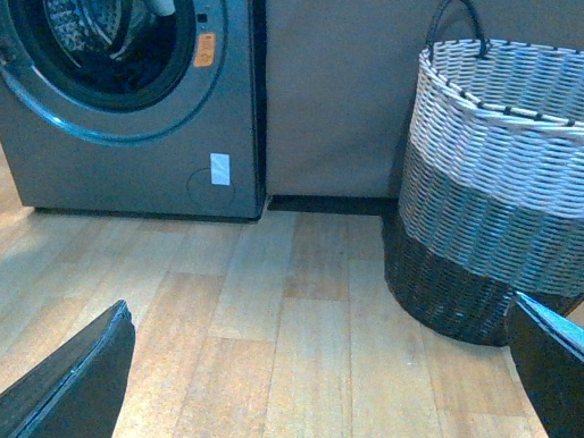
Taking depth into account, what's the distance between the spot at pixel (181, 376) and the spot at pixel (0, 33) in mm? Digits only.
751
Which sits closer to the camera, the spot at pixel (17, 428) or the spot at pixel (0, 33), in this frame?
spot at pixel (17, 428)
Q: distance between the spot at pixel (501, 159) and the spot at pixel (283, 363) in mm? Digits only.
457
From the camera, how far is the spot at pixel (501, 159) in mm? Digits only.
617
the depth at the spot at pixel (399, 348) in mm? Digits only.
780
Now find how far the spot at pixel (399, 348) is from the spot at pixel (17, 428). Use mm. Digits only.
772
